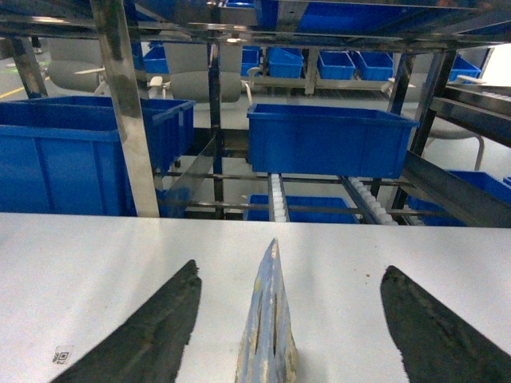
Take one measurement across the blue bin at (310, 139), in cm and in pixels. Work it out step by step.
Actual span ≈ 45.1 cm
Endpoints: (249, 137), (407, 144)
Span in pixels = √((407 − 249)² + (144 − 137)²) = 158 px
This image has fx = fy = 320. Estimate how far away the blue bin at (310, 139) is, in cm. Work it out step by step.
Distance = focal length × actual span / span in pixels = 320 × 45.1 / 158 = 91.3 cm
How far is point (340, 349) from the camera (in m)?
0.344
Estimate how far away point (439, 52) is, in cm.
94.0
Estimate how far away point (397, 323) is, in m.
0.090
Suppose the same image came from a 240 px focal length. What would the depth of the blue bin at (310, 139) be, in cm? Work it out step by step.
Distance = focal length × actual span / span in pixels = 240 × 45.1 / 158 = 68.5 cm
